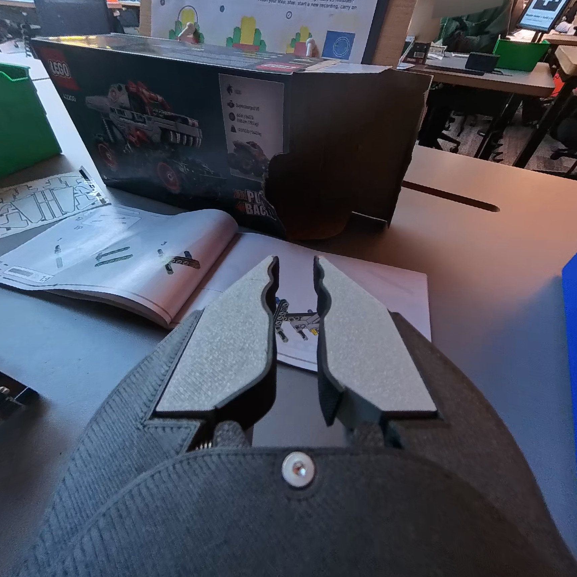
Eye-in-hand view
The spot at x=313, y=136 appears at a camera distance of 21.4 cm.
The spot at x=555, y=264 has a depth from the camera of 26.8 cm.
The camera depth at the spot at x=222, y=472 is 5.0 cm.
The photo places the spot at x=570, y=126 at a depth of 145.5 cm.
The camera is separated from the spot at x=300, y=241 by 28.3 cm.
